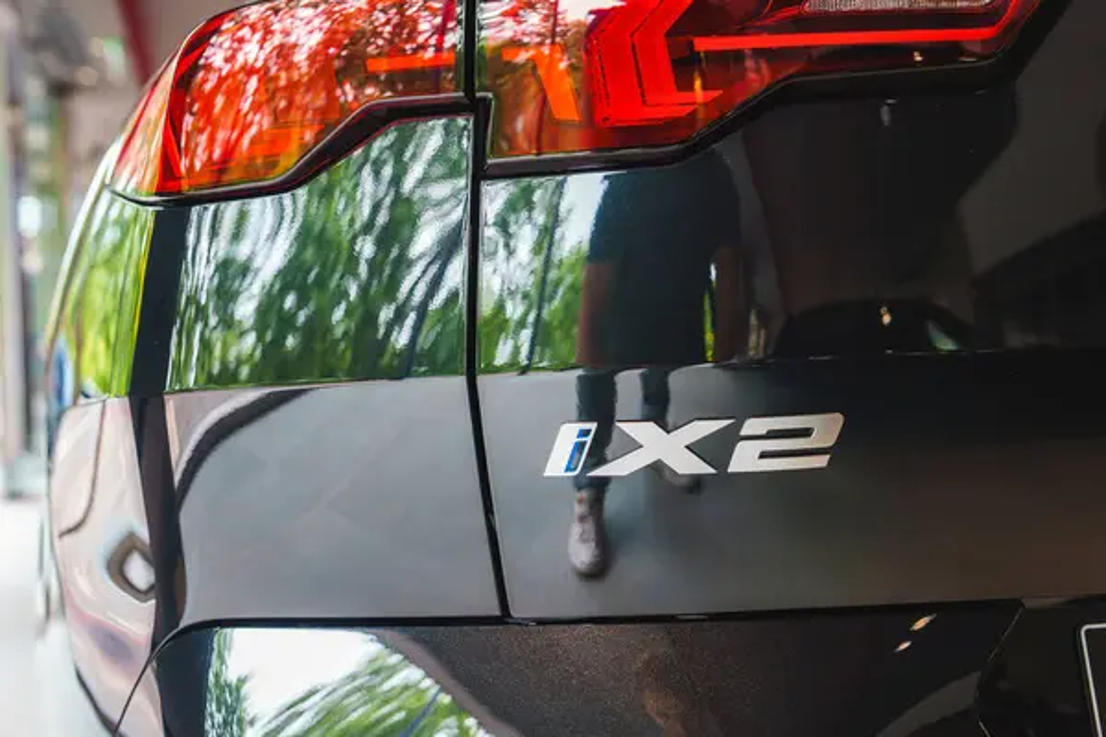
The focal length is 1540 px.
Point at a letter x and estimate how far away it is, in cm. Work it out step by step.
Position in the image: (664, 448)
Opposite edges: (588, 474), (732, 422)
Apparent size = √((732 - 588)² + (474 - 422)²) = 153 px
Actual size ≈ 8.0 cm
Depth = focal length · actual size / apparent size = 1540 · 8.0 / 153 = 80.5 cm
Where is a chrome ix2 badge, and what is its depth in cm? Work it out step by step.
Position in the image: (682, 461)
Opposite edges: (550, 454), (837, 435)
Apparent size = √((837 - 550)² + (454 - 435)²) = 288 px
Actual size ≈ 15.0 cm
Depth = focal length · actual size / apparent size = 1540 · 15.0 / 288 = 80.2 cm
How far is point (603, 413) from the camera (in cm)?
81.1
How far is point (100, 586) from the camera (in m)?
0.92
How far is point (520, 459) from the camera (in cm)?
82.0
